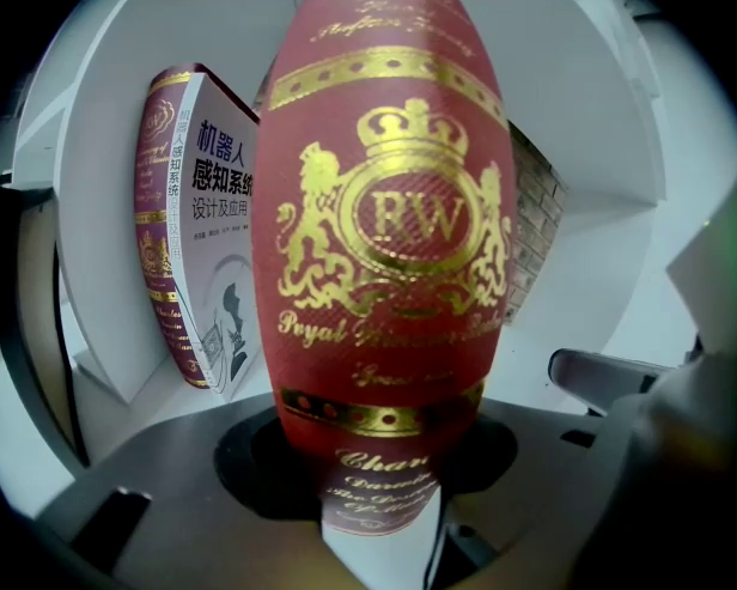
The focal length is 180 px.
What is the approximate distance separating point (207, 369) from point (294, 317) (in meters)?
0.144

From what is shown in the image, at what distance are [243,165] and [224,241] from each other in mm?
74

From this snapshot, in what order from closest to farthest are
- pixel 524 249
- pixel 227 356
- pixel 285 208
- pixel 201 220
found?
pixel 285 208 < pixel 201 220 < pixel 227 356 < pixel 524 249

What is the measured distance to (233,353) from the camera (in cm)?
15.9

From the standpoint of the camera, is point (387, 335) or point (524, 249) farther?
point (524, 249)

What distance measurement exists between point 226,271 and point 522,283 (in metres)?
0.702

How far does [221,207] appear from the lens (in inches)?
4.47

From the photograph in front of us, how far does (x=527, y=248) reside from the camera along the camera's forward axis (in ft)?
1.383

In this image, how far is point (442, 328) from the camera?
4.9 centimetres

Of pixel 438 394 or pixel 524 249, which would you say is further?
pixel 524 249

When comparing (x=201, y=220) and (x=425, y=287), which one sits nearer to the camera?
(x=425, y=287)

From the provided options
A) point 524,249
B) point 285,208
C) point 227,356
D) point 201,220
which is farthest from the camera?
point 524,249

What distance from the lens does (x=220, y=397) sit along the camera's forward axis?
0.133 meters

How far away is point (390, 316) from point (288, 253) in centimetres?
3.3

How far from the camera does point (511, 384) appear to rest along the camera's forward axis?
1.027ft

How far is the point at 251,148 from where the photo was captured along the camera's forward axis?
12.9cm

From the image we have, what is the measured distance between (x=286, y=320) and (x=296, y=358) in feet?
0.042

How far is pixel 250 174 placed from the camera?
0.468 ft

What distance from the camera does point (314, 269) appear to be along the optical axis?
0.154 ft

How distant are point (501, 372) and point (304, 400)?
0.459 meters

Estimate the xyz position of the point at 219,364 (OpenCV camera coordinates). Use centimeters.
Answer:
(-13.8, 6.5, 13.2)

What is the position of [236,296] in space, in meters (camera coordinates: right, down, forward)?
(-0.136, 0.001, 0.161)

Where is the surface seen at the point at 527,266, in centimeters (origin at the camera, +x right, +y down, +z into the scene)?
(48.7, -8.8, 45.0)
